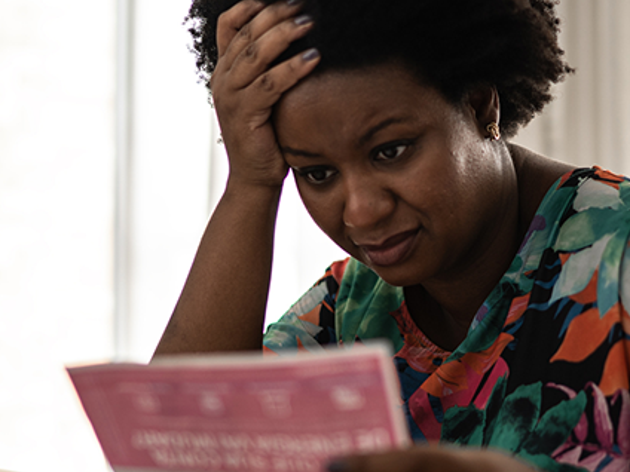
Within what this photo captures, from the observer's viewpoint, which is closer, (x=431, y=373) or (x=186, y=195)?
(x=431, y=373)

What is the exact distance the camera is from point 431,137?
105cm

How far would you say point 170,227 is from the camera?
2928 millimetres

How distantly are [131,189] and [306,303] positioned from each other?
1.67 meters

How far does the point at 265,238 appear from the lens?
126 cm

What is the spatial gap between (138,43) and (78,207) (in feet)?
2.56

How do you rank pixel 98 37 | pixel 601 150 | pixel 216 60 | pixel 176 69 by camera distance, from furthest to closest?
pixel 98 37, pixel 176 69, pixel 601 150, pixel 216 60

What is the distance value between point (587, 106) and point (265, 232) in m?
1.26

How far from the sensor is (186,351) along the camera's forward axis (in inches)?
49.4

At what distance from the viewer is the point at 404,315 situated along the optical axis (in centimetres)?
126

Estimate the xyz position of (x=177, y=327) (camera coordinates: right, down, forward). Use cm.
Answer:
(-15, 10, 126)

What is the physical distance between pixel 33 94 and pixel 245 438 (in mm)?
3058

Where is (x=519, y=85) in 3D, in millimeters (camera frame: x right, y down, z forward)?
(206, -152, 1160)

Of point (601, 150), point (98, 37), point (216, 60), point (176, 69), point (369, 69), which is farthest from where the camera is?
point (98, 37)

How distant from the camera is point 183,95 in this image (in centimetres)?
285

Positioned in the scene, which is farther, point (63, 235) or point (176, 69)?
point (63, 235)

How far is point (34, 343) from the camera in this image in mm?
3582

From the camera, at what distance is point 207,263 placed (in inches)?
49.5

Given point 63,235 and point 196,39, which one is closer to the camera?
point 196,39

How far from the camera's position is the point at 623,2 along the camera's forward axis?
7.41 feet

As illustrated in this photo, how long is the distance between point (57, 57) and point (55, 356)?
920mm

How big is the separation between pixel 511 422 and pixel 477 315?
0.46 feet

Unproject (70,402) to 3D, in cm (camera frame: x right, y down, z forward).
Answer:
(-73, 50, 350)
